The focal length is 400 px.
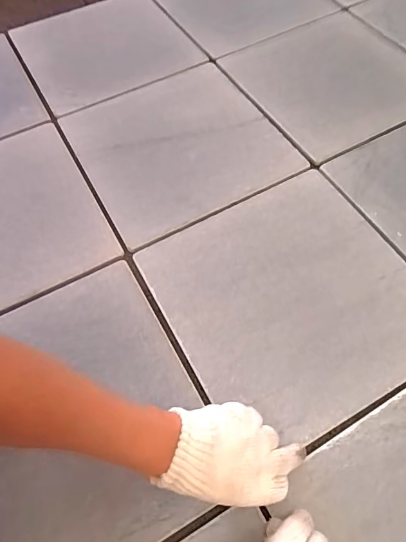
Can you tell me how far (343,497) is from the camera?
398 millimetres

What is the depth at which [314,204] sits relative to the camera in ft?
1.838

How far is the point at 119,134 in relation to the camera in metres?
0.639

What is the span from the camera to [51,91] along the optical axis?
0.748 m

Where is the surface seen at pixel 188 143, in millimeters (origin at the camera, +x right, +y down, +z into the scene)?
(-23, -205, 639)

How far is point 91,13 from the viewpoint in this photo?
82.2 cm

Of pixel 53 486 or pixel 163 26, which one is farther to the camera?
pixel 163 26

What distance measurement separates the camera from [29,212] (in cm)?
58.6

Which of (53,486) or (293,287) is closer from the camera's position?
(53,486)

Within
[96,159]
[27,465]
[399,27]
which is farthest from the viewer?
[399,27]

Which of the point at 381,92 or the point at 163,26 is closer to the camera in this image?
the point at 381,92

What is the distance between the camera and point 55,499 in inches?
15.80

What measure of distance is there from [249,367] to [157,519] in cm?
17.5

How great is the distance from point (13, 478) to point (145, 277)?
0.852ft

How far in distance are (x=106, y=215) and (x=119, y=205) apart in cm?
2.5

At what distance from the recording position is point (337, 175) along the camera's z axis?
1.966 ft

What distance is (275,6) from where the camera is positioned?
81.7 cm

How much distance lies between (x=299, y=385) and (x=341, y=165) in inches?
13.55

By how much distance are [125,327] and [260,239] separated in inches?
8.37

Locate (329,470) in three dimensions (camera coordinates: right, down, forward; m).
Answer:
(0.128, 0.200, 0.408)

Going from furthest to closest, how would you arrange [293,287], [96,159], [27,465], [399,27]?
[399,27]
[96,159]
[293,287]
[27,465]

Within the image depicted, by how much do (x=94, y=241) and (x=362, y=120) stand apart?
469 millimetres

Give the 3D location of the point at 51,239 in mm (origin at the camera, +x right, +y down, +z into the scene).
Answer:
(-210, -44, 555)
